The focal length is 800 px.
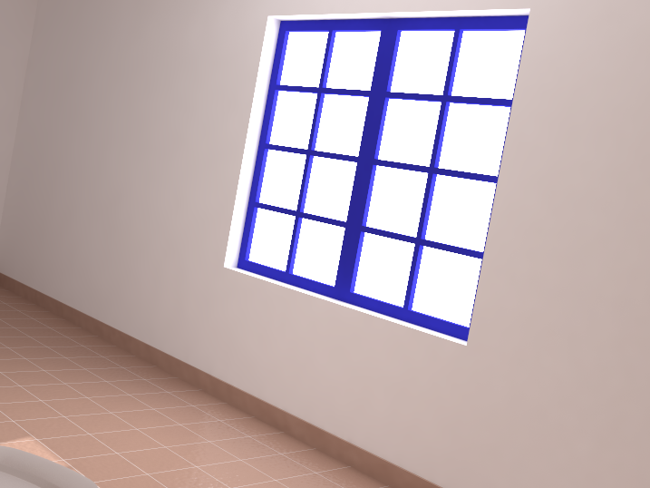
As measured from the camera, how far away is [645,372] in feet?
9.26

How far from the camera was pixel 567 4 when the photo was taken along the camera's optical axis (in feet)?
10.3

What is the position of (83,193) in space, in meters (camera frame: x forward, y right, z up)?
(5.80, -1.71, 0.36)

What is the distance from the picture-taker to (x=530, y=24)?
10.7ft

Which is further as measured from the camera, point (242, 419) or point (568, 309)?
point (242, 419)

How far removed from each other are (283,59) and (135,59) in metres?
1.40

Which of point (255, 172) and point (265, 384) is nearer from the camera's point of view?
point (265, 384)

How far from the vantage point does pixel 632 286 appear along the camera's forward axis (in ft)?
9.45

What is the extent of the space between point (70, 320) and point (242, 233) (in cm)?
183

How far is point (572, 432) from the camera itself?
3007mm

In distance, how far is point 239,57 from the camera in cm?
464

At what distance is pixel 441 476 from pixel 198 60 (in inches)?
114

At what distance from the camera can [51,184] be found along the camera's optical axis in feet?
20.2

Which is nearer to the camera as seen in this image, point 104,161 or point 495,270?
point 495,270

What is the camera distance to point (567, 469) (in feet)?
9.87

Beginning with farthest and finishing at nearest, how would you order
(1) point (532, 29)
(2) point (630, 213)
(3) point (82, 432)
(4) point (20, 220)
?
(4) point (20, 220) → (3) point (82, 432) → (1) point (532, 29) → (2) point (630, 213)

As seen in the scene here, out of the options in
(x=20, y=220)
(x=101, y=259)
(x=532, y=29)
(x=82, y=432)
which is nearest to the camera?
(x=532, y=29)

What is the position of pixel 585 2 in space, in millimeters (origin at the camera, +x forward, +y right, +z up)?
(3097, 1024, 951)

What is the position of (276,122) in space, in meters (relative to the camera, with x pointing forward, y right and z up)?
(4.67, -0.28, 0.71)

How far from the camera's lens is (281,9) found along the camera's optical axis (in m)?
4.41

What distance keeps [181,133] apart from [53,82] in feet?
6.12

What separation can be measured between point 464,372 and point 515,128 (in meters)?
1.04

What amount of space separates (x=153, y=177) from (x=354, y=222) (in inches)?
68.0
